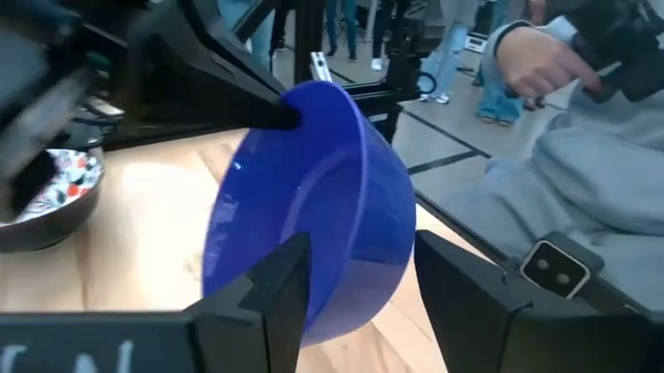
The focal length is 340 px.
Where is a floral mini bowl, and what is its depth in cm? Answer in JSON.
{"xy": [58, 211], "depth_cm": 25.9}
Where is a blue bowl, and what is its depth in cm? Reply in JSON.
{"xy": [316, 180], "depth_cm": 18.8}
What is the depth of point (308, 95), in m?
0.163
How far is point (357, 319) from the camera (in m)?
0.113
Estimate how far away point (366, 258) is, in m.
0.102
